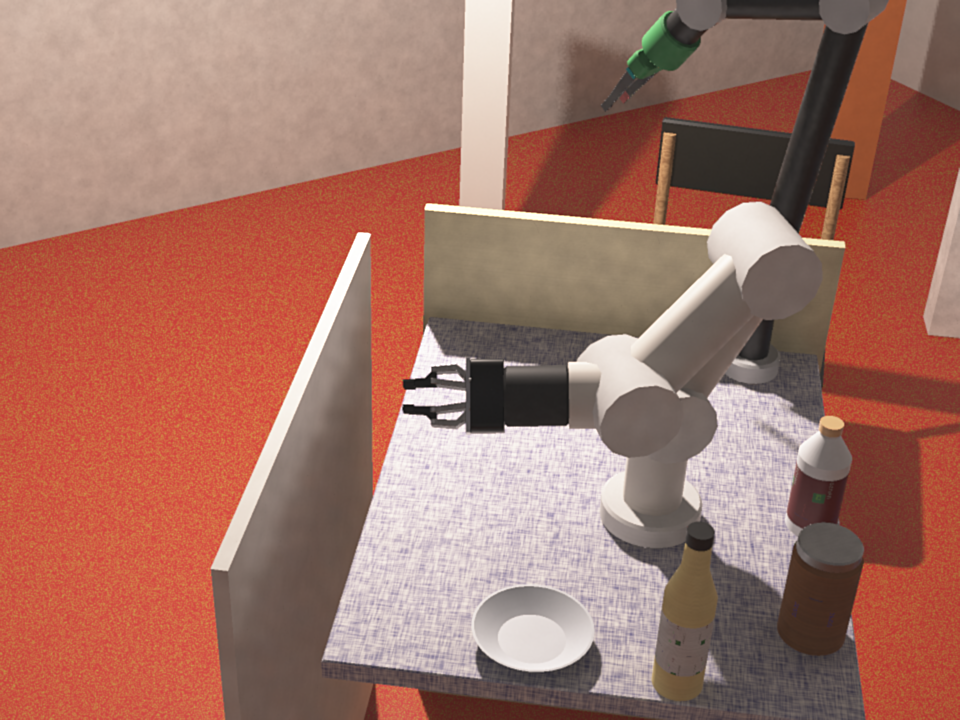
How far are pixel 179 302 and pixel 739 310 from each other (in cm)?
262.4

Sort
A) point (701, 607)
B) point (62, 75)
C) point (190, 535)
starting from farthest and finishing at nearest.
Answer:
point (62, 75)
point (190, 535)
point (701, 607)

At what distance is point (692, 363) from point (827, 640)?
0.37m

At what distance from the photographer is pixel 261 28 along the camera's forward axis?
14.165ft

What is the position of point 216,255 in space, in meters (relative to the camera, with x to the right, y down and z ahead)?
(-0.804, -0.319, 4.231)

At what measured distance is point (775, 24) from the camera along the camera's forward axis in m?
5.47

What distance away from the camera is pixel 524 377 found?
1640 mm

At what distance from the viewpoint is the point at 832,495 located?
1.81 metres

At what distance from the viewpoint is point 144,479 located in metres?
3.31

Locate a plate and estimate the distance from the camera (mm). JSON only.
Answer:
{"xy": [532, 628], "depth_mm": 1687}

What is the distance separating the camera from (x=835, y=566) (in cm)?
159.0

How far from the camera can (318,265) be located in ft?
13.78

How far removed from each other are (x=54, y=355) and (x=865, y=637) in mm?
2204

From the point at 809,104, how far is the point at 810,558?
66.1cm

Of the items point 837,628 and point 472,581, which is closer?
point 837,628

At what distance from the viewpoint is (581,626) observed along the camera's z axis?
167.5 centimetres

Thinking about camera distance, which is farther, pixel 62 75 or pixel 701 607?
pixel 62 75

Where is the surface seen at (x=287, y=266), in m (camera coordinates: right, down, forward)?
(-0.581, -0.282, 4.189)
